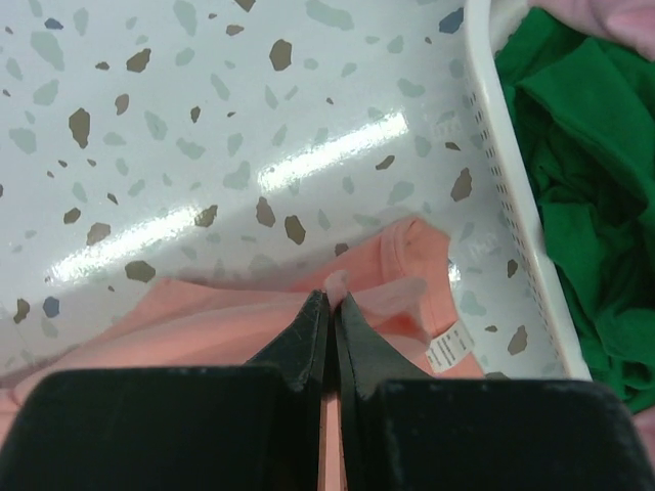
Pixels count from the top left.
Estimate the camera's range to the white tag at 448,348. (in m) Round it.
0.28 m.
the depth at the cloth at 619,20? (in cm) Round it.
20 cm.
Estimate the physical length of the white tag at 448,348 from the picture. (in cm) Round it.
4 cm.
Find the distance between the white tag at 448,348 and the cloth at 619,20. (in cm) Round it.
21 cm.
